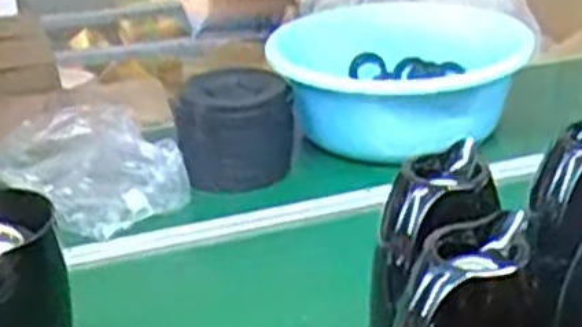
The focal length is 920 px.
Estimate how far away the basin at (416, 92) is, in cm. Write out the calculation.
Edge pixels: (264, 51), (534, 51)
Actual size: about 39.7 cm
Apparent size = 534 - 264 = 270 px
Depth = focal length * actual size / apparent size = 920 * 39.7 / 270 = 135.3 cm
